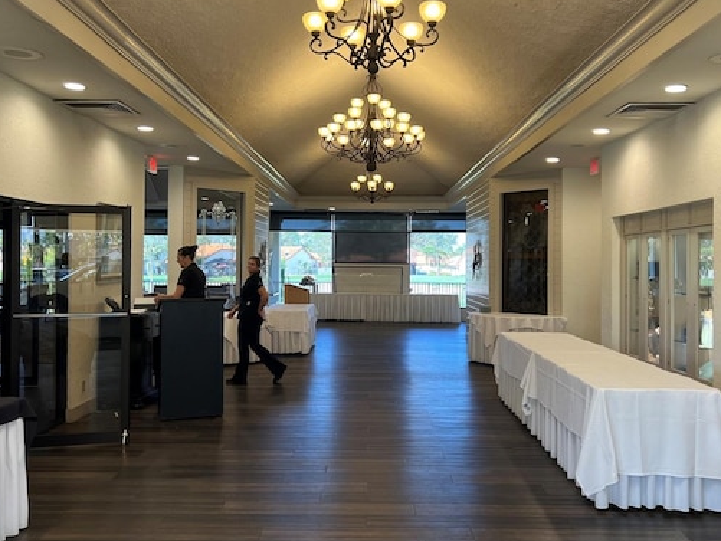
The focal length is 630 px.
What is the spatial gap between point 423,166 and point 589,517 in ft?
39.1

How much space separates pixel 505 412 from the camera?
251 inches

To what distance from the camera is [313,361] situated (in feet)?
32.0

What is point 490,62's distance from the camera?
740 centimetres

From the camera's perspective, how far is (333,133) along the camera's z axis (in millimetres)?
9017

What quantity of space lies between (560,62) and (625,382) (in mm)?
3765

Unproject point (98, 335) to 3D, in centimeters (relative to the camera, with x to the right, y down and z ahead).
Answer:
(-227, 57, 555)

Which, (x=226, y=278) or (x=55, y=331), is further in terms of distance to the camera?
(x=226, y=278)

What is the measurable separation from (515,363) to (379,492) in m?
2.41

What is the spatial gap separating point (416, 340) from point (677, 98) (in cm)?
789

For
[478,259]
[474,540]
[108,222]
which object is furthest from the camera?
[478,259]

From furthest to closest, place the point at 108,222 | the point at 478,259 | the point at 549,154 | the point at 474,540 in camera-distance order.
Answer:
the point at 478,259 → the point at 549,154 → the point at 108,222 → the point at 474,540

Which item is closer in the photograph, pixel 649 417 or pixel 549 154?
pixel 649 417

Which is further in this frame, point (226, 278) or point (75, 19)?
point (226, 278)

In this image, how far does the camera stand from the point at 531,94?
24.8ft

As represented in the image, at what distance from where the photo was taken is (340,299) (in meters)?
16.9

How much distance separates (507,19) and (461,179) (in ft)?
25.7

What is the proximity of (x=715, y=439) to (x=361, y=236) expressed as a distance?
14422mm

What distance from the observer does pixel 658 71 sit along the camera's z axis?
473cm

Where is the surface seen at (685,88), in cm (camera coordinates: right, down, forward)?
(268, -150, 517)

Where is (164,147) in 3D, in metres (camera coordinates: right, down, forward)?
(-2.55, -1.60, 8.29)

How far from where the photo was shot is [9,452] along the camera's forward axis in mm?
3328

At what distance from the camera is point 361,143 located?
9.18 metres
